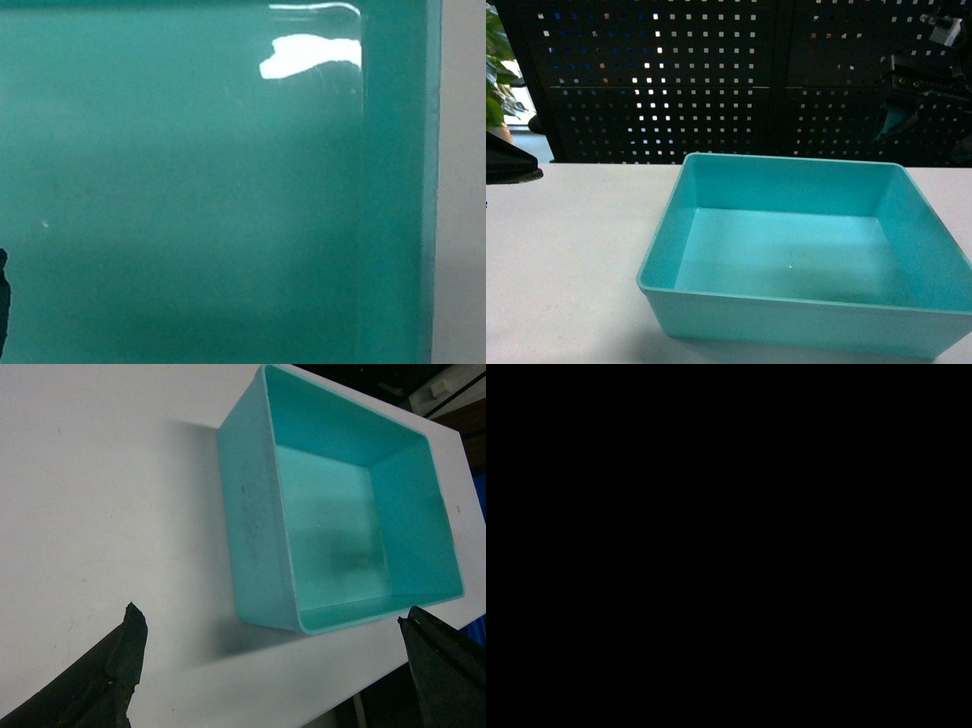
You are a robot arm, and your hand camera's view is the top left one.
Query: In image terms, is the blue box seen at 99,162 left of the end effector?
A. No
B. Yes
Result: B
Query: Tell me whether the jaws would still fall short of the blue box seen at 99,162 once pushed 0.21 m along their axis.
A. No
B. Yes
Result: A
